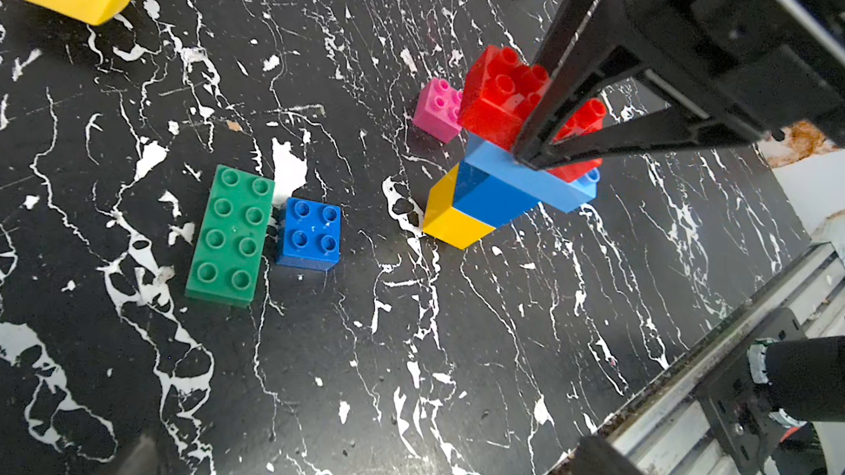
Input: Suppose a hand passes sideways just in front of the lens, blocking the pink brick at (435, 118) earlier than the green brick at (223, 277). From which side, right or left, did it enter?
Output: Right
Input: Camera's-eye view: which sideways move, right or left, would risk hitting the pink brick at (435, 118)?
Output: Right
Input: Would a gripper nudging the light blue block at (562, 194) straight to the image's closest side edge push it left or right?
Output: Right
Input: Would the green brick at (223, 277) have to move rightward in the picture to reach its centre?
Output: Yes
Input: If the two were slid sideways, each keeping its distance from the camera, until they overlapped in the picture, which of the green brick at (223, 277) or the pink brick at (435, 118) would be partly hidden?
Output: The pink brick
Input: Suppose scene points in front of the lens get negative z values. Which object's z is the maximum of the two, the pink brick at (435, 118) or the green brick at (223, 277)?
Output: The green brick
